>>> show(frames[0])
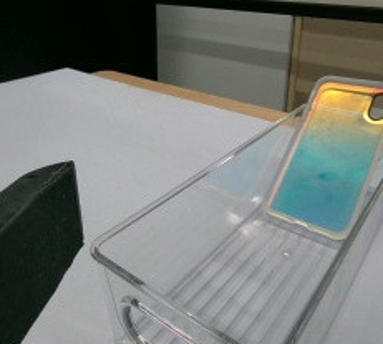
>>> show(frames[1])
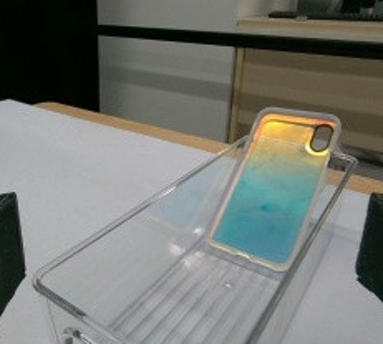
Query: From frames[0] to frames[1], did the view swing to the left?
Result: no
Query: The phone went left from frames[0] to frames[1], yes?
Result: yes
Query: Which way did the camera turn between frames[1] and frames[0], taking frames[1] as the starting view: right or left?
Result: left
